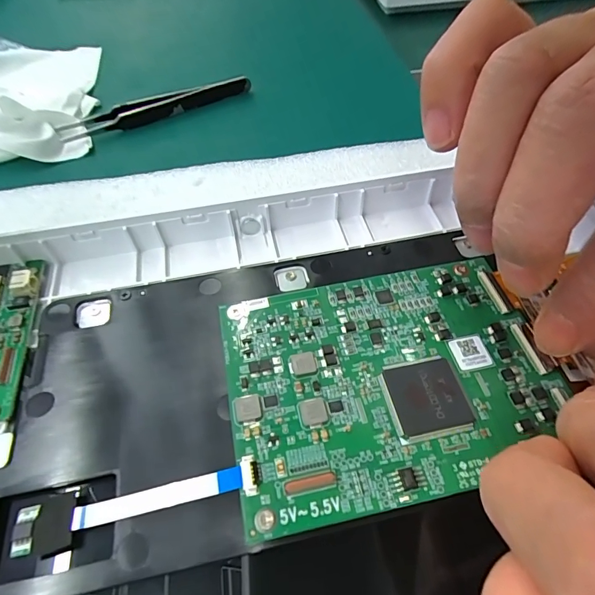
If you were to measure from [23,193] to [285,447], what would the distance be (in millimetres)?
175

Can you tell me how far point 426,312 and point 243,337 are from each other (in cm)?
5.9

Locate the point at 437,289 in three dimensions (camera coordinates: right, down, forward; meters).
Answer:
(0.047, -0.003, 0.137)

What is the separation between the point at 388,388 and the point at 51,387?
0.335 ft

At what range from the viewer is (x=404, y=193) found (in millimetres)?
170

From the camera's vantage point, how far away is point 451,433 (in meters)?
0.109

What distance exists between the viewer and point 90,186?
0.195m

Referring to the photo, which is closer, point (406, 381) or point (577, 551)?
point (577, 551)

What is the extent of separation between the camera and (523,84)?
0.303 ft

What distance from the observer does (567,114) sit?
84 mm

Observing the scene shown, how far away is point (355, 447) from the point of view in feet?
0.352

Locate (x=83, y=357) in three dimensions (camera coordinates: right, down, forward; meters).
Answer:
(-0.069, 0.019, 0.132)

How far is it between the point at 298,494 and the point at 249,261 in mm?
99

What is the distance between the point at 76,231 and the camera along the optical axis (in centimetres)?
15.2

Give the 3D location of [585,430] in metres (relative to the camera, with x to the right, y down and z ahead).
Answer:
(0.059, 0.027, 0.084)

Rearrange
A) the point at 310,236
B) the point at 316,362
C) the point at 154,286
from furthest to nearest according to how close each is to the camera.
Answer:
the point at 310,236 > the point at 154,286 > the point at 316,362

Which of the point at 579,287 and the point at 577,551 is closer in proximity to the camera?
the point at 577,551

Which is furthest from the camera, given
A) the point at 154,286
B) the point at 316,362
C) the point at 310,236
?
the point at 310,236

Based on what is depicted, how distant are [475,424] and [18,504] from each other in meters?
0.122

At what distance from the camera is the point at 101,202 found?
19.0 centimetres

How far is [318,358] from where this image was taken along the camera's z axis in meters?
0.123

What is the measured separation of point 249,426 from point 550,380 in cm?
8.6

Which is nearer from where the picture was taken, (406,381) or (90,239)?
(406,381)
